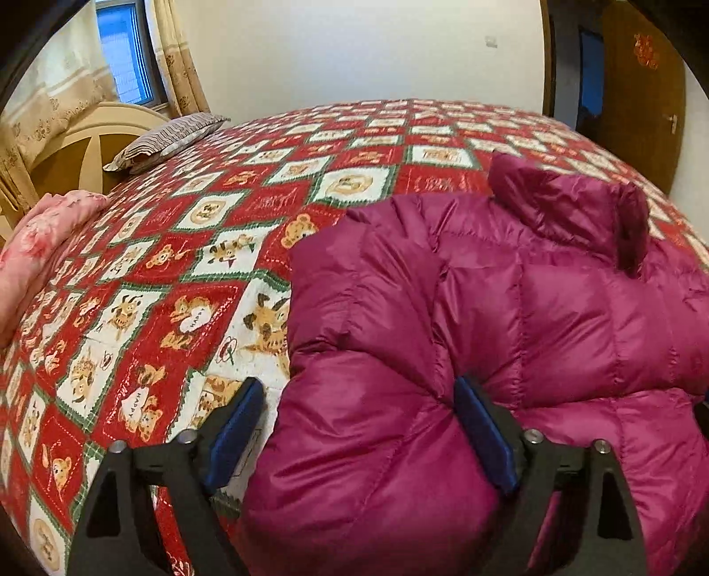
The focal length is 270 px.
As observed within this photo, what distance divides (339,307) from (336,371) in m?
0.026

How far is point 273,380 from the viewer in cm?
13.0

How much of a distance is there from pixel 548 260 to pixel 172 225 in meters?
0.405

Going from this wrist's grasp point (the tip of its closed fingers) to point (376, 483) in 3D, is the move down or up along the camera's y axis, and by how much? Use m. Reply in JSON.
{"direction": "down", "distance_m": 0.022}

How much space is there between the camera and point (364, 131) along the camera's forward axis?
448mm

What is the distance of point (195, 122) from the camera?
923 mm

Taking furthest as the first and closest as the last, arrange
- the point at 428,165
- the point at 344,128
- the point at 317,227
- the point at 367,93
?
1. the point at 367,93
2. the point at 344,128
3. the point at 428,165
4. the point at 317,227

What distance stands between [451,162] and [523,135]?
1.082 ft

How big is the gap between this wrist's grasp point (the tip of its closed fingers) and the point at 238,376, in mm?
64

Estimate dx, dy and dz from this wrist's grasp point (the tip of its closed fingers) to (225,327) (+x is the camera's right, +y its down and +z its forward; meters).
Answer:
(-0.086, -0.020, 0.032)

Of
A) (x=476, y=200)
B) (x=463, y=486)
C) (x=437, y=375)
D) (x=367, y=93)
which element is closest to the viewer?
(x=463, y=486)

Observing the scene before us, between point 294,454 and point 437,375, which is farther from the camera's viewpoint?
point 437,375

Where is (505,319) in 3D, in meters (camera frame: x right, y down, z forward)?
(0.066, 0.006, 0.109)

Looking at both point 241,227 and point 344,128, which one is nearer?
point 241,227

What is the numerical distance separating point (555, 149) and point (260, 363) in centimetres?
59.2

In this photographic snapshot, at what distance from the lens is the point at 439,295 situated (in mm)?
122

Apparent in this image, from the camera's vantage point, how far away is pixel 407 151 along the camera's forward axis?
1.059ft

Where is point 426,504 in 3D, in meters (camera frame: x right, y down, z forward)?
(0.021, 0.061, 0.065)

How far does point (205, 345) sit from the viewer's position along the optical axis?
6.04 inches

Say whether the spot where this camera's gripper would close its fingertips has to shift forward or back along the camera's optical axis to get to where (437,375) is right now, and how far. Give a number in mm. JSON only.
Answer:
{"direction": "back", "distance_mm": 24}

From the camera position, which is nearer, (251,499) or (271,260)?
(251,499)

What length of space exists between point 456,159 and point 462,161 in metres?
0.010

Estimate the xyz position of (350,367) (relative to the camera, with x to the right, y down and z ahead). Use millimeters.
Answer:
(-2, 22, 94)

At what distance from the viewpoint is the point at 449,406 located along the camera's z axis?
10.3 centimetres

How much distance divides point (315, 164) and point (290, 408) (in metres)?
0.342

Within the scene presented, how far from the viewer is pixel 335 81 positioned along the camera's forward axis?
1410 millimetres

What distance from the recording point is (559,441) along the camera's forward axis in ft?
0.243
